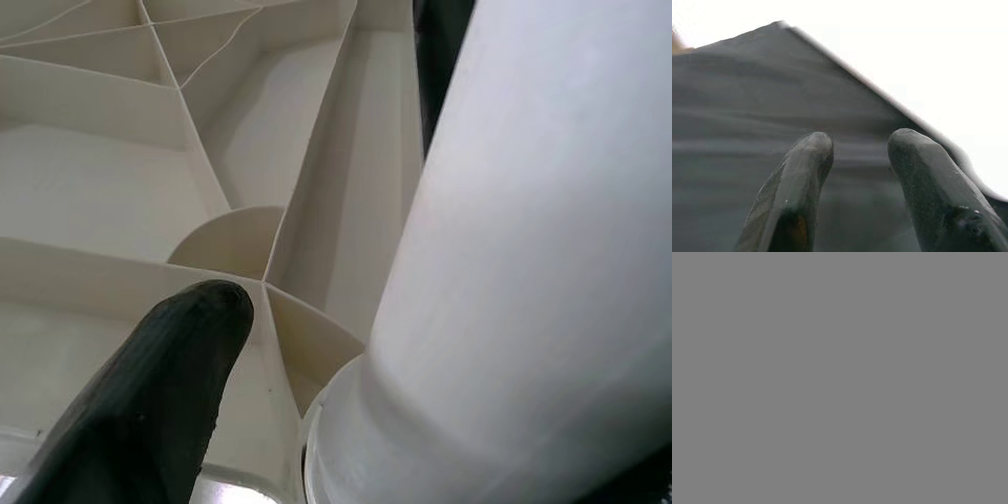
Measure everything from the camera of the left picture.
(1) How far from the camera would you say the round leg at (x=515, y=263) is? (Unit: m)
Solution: 0.063 m
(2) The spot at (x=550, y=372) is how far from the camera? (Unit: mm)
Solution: 65 mm
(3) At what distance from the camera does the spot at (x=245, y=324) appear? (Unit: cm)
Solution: 9.2 cm
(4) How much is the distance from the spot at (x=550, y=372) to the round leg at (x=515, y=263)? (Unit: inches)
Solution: 0.7 in
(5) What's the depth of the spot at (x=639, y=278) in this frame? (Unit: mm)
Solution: 54 mm
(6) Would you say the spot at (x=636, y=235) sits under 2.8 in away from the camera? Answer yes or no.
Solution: yes
